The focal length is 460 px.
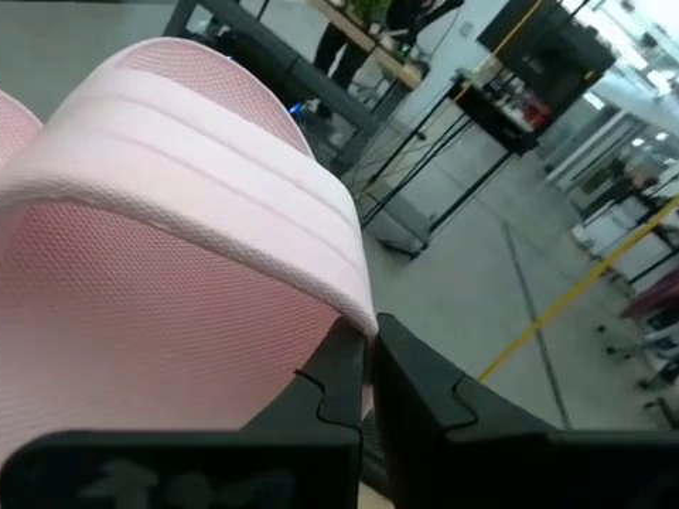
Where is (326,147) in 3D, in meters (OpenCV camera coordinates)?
(-0.079, -0.608, 2.602)

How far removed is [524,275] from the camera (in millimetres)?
3768

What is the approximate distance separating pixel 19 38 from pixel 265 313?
228.0 cm

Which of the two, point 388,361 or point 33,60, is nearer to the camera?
point 388,361

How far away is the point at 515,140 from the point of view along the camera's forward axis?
2.435 m

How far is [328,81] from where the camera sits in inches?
91.25

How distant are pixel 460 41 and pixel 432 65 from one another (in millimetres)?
187

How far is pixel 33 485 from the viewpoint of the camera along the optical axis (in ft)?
0.114

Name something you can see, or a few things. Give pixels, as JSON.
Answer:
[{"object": "pink slide", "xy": [150, 269]}]

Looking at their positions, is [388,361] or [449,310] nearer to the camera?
[388,361]

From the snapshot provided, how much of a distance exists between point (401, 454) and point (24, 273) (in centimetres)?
11.7

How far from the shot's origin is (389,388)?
0.270 feet

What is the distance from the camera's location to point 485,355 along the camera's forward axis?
2506mm

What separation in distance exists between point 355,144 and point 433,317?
103.5 cm

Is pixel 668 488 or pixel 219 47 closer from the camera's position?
pixel 668 488

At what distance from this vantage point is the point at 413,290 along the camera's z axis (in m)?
2.494

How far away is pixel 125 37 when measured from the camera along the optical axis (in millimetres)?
2361

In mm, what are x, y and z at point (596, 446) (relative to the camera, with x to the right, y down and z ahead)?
(20, 15, 35)
